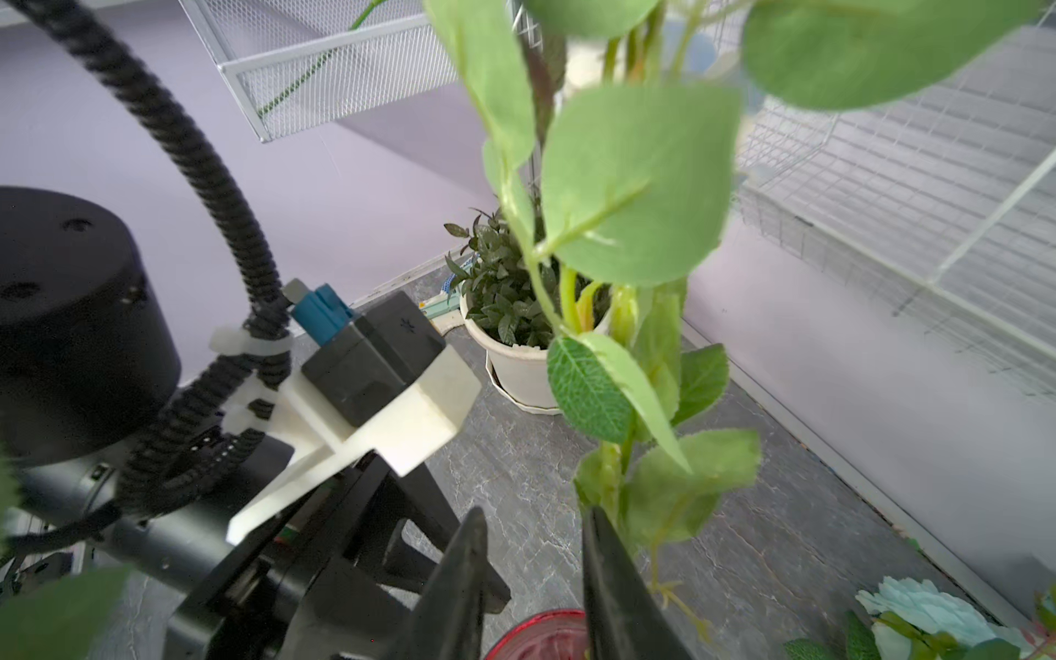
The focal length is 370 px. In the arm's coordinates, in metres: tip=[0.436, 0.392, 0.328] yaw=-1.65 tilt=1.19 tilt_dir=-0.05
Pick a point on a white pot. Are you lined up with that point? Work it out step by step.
White pot: pixel (515, 365)
Going straight down, the gripper lands at: (555, 634)
Gap right in the image ≈ -0.030 m
Gap up in the image ≈ 0.191 m
Image right, in the arm's axes = (cos(yaw), sin(yaw)) = (cos(-1.65), sin(-1.65)) = (-0.079, -0.997)
Image up, in the arm's axes = (-sin(yaw), cos(yaw)) = (0.997, -0.079)
Move = gap right × image right + gap up × image up = -0.030 × (-0.079, -0.997) + 0.191 × (0.997, -0.079) = (0.193, 0.015) m
New position = tip + move = (0.436, 0.392) + (0.193, 0.015) = (0.629, 0.407) m
Distance to move = √(0.193² + 0.015²) = 0.194 m
Lined up (within 0.02 m)? 0.194 ≥ 0.02, so no
